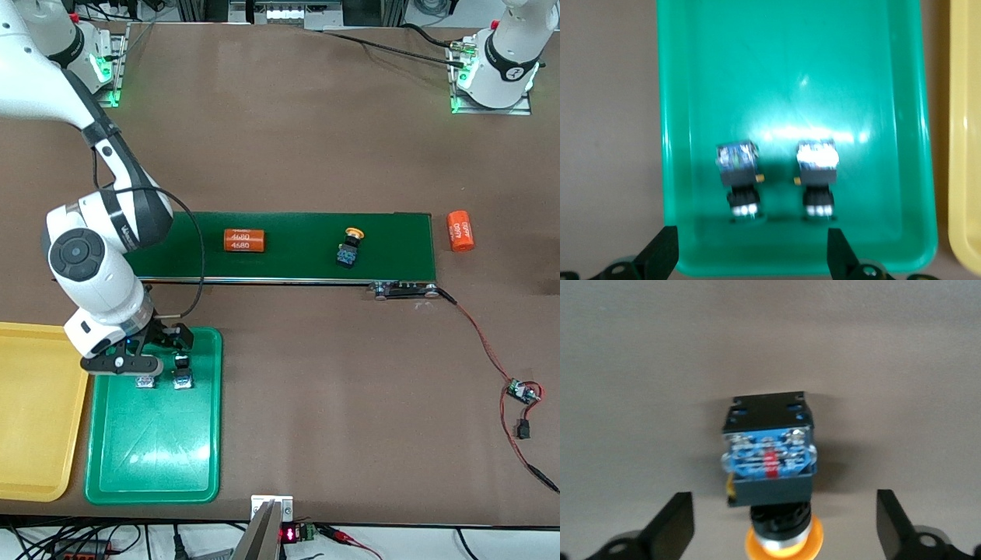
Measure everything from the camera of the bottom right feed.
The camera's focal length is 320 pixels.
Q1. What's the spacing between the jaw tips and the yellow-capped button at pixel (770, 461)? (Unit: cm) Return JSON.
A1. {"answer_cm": 5.1}

